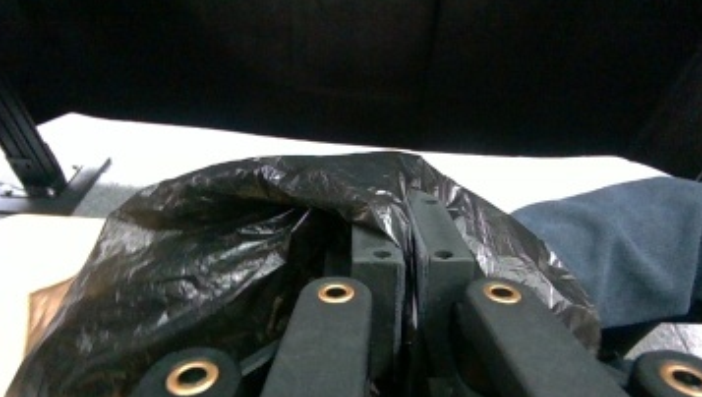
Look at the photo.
distant one of the blue sleeve @ x=647, y=242, the point at x=311, y=311	the blue sleeve @ x=647, y=242
the point at x=622, y=2 camera distance	102.7 centimeters
the point at x=347, y=48 depth from viewpoint	116.0 centimeters
